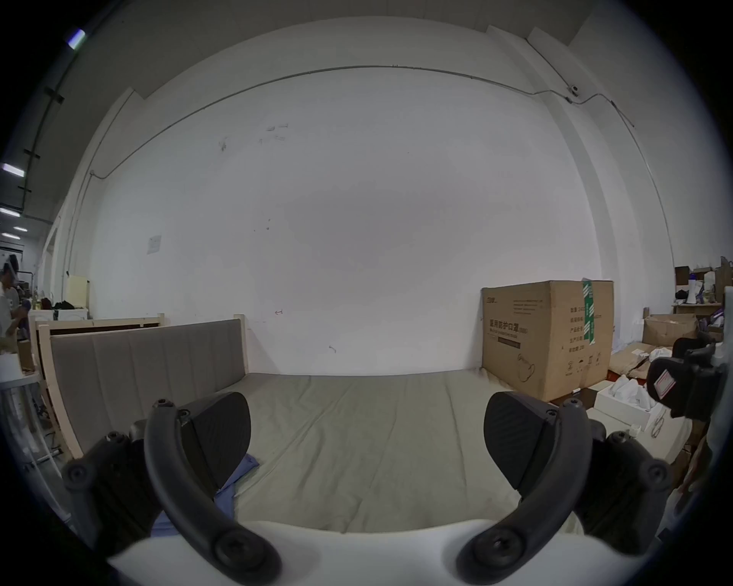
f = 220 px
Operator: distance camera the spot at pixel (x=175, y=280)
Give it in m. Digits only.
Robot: 1.292
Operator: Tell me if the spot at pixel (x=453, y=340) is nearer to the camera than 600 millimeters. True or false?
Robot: false
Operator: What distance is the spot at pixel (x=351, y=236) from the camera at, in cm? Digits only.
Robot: 127.1
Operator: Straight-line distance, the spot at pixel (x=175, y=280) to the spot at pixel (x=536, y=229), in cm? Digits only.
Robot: 278.5
